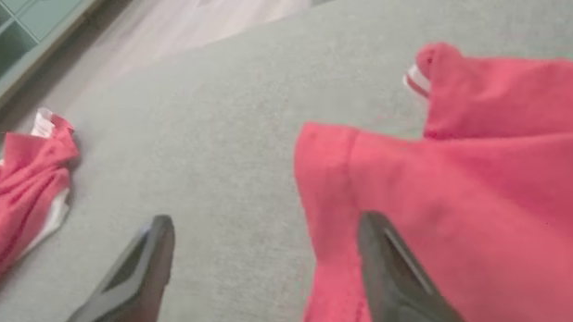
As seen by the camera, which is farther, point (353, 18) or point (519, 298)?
point (353, 18)

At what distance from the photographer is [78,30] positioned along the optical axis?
2.693 metres

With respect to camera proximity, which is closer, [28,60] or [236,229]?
[236,229]

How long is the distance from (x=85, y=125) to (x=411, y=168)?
15.99 inches

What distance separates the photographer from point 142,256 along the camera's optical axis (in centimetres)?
9.1

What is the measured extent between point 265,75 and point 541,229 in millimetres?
238

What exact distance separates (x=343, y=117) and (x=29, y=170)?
0.264m

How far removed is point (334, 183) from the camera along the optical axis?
12.5cm

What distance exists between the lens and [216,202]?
0.234 metres

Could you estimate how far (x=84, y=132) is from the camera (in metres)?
0.432

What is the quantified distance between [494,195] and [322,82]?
0.553 ft

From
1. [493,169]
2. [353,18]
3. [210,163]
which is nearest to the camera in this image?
[493,169]

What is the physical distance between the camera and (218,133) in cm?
28.5

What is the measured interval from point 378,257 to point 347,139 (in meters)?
0.047

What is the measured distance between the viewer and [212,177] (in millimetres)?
252

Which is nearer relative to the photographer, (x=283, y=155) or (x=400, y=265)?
(x=400, y=265)

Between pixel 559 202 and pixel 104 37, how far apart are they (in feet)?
8.089

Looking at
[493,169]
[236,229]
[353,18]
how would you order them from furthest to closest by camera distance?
[353,18], [236,229], [493,169]

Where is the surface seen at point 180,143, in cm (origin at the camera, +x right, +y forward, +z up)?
(-7.0, 30.0, 1.1)

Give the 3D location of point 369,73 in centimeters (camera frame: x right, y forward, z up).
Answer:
(4.3, 24.8, 4.6)

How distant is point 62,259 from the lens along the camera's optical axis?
0.913 feet

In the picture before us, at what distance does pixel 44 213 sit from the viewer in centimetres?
31.1

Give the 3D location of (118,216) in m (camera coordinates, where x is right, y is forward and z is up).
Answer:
(-0.104, 0.277, -0.035)
